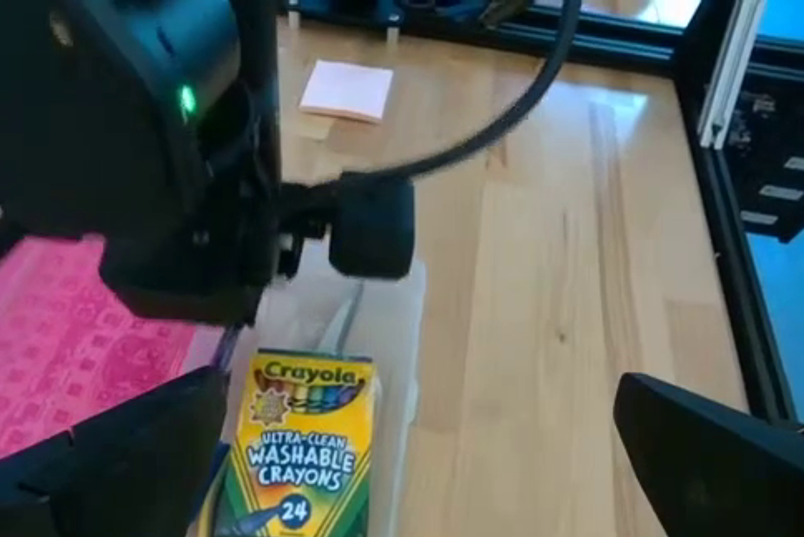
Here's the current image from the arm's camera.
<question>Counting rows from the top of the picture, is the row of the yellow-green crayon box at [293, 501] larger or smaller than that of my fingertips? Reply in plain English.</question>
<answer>The row number is larger for the yellow-green crayon box at [293, 501].</answer>
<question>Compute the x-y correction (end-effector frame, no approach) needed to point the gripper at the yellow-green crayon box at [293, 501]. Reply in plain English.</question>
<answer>5.0 centimeters to the left and 12.3 centimeters down in the gripper's frame.</answer>
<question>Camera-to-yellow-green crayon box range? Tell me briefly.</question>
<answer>The yellow-green crayon box sits about 26.1 centimeters away.</answer>
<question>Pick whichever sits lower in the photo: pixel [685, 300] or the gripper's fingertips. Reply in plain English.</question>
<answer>The gripper's fingertips are lower in the photo.</answer>
